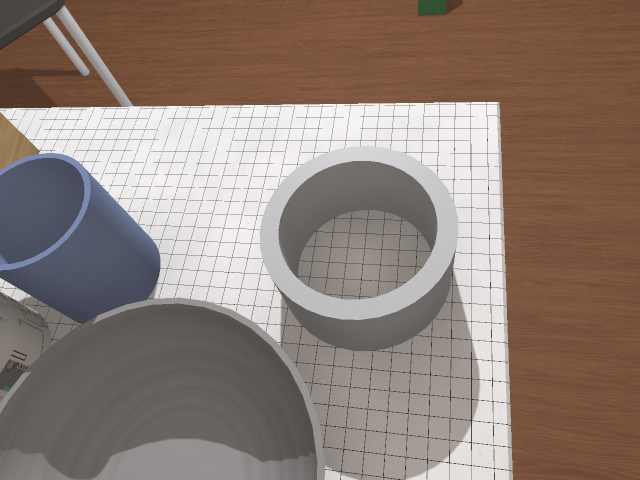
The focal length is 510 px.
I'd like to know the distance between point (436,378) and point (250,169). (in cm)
17.3
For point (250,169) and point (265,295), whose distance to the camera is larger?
point (250,169)
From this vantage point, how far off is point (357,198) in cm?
29.2
